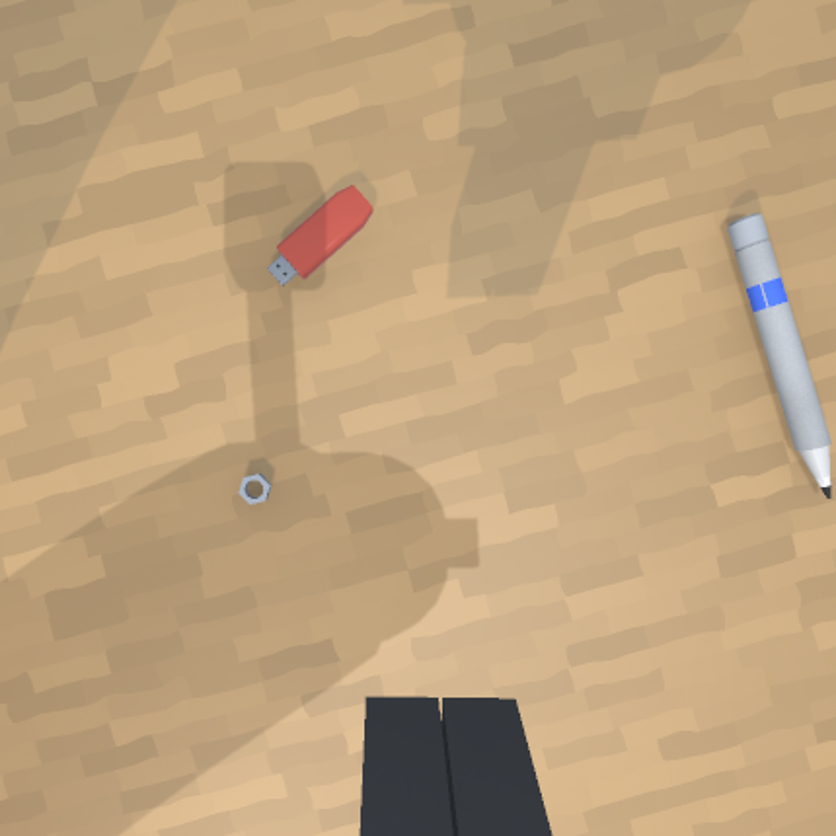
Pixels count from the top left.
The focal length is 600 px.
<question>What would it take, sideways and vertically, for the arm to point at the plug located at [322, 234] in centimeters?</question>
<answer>Left: 3.3 cm and up: 8.7 cm</answer>
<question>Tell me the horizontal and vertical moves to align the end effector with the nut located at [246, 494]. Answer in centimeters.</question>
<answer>Left: 5.9 cm and up: 0.2 cm</answer>
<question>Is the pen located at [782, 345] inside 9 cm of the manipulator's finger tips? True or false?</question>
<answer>False</answer>
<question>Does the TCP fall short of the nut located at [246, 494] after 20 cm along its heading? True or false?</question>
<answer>False</answer>
